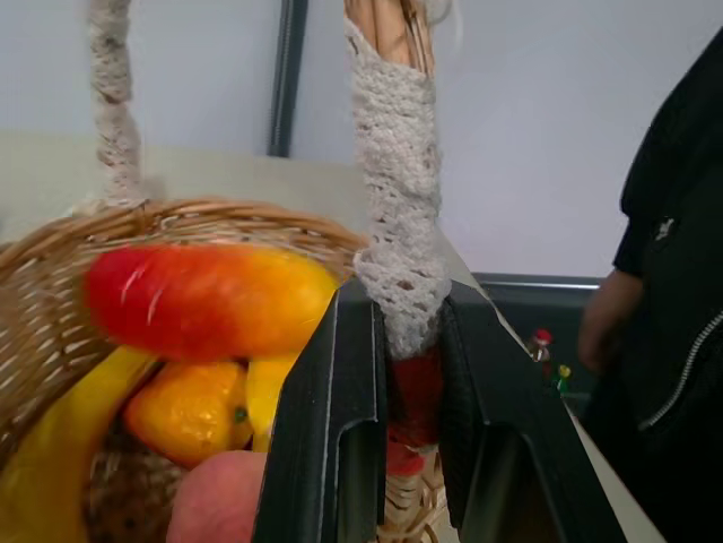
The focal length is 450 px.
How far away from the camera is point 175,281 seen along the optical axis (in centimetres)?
18.3

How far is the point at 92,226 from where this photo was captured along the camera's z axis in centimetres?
20.5

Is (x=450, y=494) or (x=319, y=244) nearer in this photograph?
(x=450, y=494)

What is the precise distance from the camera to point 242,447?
7.55 inches

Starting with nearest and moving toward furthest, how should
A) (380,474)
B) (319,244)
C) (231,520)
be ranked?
(380,474)
(231,520)
(319,244)

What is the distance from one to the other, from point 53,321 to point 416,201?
0.682 feet

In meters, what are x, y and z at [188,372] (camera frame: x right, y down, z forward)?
(-0.077, 0.047, 0.205)

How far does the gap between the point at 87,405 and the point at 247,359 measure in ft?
0.248

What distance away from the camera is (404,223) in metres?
0.074

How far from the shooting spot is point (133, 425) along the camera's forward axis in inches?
7.81

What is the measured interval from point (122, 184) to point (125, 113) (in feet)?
0.116

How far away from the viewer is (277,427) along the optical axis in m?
0.059

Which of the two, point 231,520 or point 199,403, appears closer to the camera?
point 231,520

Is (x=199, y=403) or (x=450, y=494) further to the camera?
(x=199, y=403)

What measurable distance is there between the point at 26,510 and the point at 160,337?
0.082 metres

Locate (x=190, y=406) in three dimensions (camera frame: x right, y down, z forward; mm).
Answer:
(-73, 60, 196)

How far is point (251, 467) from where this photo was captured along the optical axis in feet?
0.493

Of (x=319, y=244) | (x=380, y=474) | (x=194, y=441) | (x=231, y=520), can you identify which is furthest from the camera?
(x=319, y=244)

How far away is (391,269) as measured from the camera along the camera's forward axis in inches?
2.95

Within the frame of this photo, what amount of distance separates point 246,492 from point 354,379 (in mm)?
105

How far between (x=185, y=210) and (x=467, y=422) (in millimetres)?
218

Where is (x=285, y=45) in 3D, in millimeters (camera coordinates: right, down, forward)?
(-116, -370, 732)

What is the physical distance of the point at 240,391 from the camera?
203 mm
